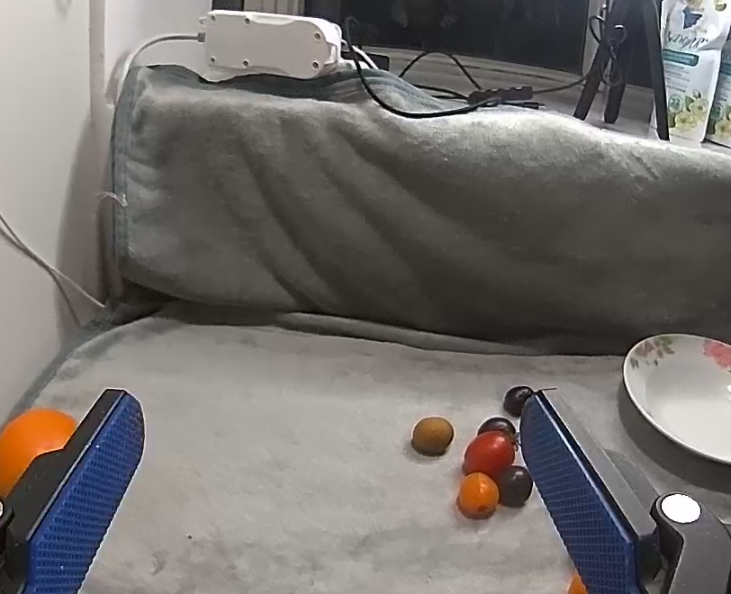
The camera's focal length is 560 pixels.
1. Which of these two is further from the camera: the point at (173, 229), the point at (499, 0)?
point at (499, 0)
2. Tell me the distance between the point at (645, 88) and the point at (499, 0). (Unit: inches) Leave out the unit.
28.5
3. From where this photo was taken, how far away is the point at (431, 81) (inches)? Leave out the unit.
43.6
4. Can you tell how far the point at (645, 88) is from the camera (inches)? Leave out the unit.
19.1
5. Tell me: the point at (658, 200) or the point at (428, 524), which is nearer the camera?
point at (428, 524)
6. Looking at this photo, what's the depth of the point at (507, 144) (inches)? Leave out the unit.
16.2
7. Estimate the true distance between the point at (173, 229) and the point at (507, 144). (Unit: inches) Leave out the unit.
11.0
